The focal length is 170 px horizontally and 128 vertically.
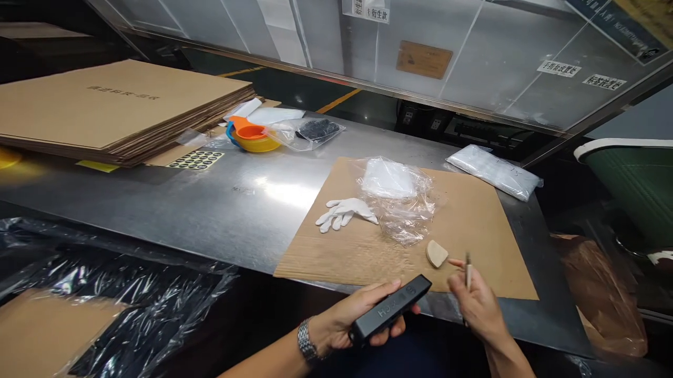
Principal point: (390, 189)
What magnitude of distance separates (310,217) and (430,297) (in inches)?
13.44

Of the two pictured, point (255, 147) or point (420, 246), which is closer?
point (420, 246)

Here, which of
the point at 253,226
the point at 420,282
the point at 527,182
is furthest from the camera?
the point at 527,182

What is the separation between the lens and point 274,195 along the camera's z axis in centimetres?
42.6

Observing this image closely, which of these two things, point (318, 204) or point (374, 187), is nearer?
point (318, 204)

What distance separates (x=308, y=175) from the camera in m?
0.484

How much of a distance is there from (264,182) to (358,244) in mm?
330

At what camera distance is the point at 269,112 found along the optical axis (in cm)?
61.4

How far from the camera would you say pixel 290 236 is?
36.8 cm

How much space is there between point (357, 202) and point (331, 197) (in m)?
0.078

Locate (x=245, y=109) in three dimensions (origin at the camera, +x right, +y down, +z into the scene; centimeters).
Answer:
(-49.5, -36.0, 56.9)

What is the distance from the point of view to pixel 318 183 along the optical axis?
471 mm

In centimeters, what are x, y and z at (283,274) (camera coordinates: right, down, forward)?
(-20.5, 21.7, 31.9)

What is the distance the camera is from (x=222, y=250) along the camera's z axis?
33.5 centimetres

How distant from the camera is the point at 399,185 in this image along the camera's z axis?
1.596ft

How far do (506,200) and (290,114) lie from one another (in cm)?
86.4

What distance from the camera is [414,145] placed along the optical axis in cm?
65.9

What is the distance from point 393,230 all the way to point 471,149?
509mm

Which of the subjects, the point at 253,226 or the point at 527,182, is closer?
the point at 253,226

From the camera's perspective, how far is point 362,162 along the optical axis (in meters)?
0.526

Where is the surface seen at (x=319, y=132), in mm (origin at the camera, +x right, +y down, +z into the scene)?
(-236, -245, 548)

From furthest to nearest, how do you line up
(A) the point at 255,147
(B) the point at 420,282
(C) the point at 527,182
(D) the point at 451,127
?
(D) the point at 451,127 → (C) the point at 527,182 → (A) the point at 255,147 → (B) the point at 420,282

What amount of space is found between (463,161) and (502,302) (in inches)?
20.01
